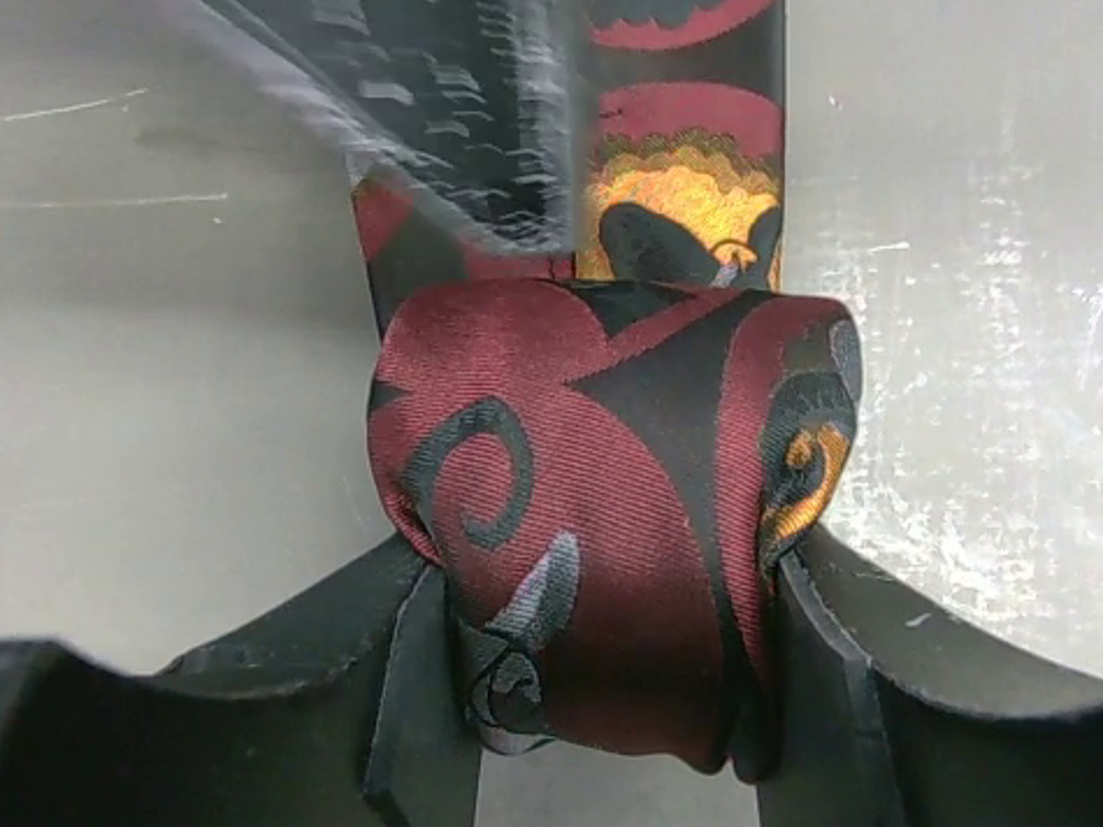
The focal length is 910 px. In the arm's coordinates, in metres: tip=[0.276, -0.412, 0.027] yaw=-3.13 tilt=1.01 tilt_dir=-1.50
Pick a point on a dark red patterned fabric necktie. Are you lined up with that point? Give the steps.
Dark red patterned fabric necktie: at (611, 428)
Where the gripper would land if lowered vertically: (616, 489)
Offset right in the picture ≈ 0.005 m
Offset up in the picture ≈ 0.006 m
Picture right, in the arm's axes = (cos(yaw), sin(yaw)) = (cos(-3.13), sin(-3.13)) = (-1.000, -0.012)
Picture up, in the arm's axes = (-sin(yaw), cos(yaw)) = (0.012, -1.000)
Move = offset right * picture right + offset up * picture up = 0.005 * (-1.000, -0.012) + 0.006 * (0.012, -1.000) = (-0.005, -0.006) m
Goal = tip + move = (0.276, -0.412) + (-0.005, -0.006) = (0.271, -0.418) m
Length of the move = sqrt((-0.005)^2 + (-0.006)^2) = 0.008 m
Lined up (within 0.02 m)? 0.008 < 0.02, so yes
